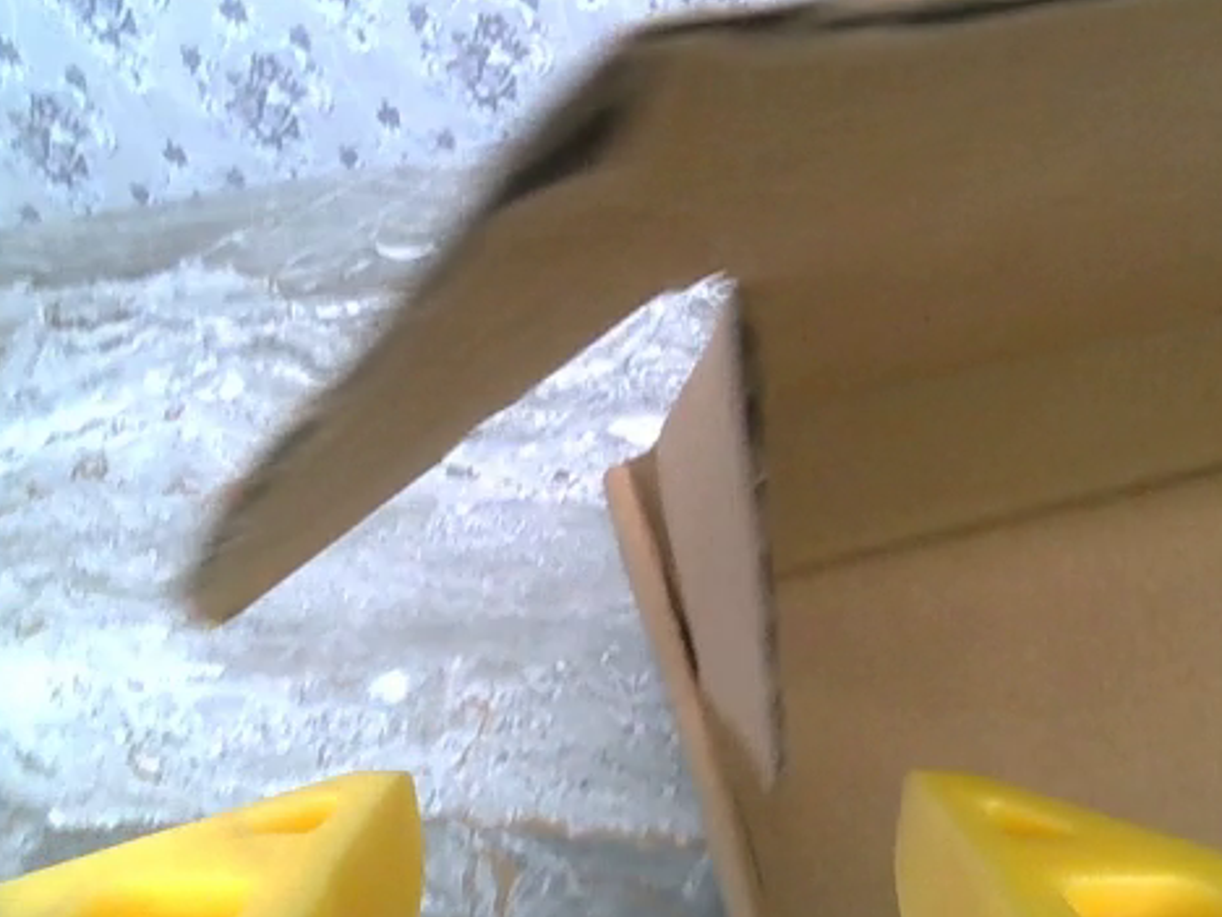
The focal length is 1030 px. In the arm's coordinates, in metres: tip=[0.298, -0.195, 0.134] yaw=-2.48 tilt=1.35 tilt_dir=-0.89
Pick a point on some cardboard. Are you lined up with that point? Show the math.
Cardboard: pixel (1050, 482)
Going straight down, the gripper lands: below the image
Error right in the image ≈ 0.089 m
Error up in the image ≈ 0.144 m
Image right, in the arm's axes = (cos(yaw), sin(yaw)) = (cos(-2.48), sin(-2.48)) = (-0.789, -0.614)
Image up, in the arm's axes = (-sin(yaw), cos(yaw)) = (0.614, -0.789)
Move = error right × image right + error up × image up = 0.089 × (-0.789, -0.614) + 0.144 × (0.614, -0.789) = (0.018, -0.168) m
New position = tip + move = (0.298, -0.195) + (0.018, -0.168) = (0.316, -0.363) m
Length of the move = √(0.018² + (-0.168)²) = 0.169 m
Lined up (within 0.02 m)? 0.169 ≥ 0.02, so no
